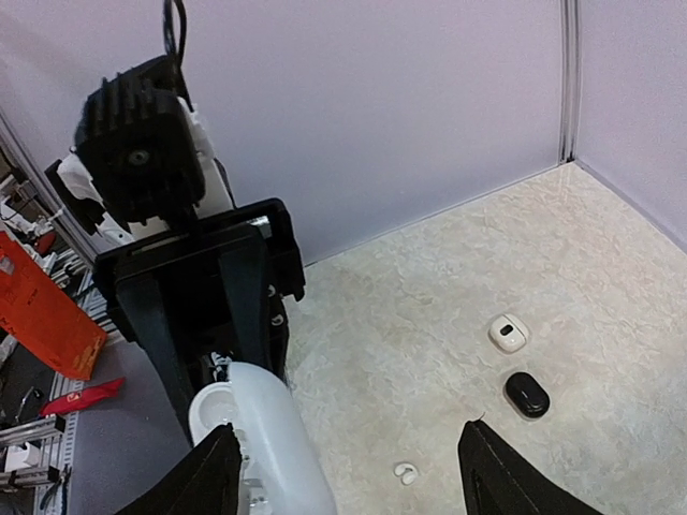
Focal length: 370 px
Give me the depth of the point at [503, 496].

~0.06 meters.

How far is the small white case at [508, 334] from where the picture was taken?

~0.46 meters.

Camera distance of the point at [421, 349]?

~0.50 meters.

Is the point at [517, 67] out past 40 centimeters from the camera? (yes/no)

Yes.

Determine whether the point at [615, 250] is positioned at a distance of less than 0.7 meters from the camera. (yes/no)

Yes.

